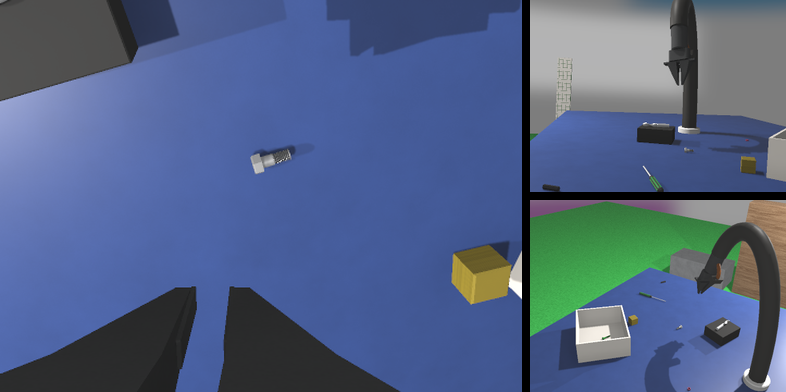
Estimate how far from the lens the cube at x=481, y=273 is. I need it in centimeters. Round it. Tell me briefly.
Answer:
35 centimeters from the camera.
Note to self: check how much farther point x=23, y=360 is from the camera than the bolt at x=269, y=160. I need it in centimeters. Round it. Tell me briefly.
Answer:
6 centimeters, approximately.
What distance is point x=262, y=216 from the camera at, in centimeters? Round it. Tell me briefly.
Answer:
33 centimeters, roughly.
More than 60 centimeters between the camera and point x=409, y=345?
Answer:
nope
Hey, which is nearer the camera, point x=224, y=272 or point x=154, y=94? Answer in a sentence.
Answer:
Point x=154, y=94 is in front.
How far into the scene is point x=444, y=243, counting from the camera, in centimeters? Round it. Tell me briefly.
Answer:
About 37 centimeters from the camera.
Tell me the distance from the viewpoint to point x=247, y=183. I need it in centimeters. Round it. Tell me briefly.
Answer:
Approximately 31 centimeters.
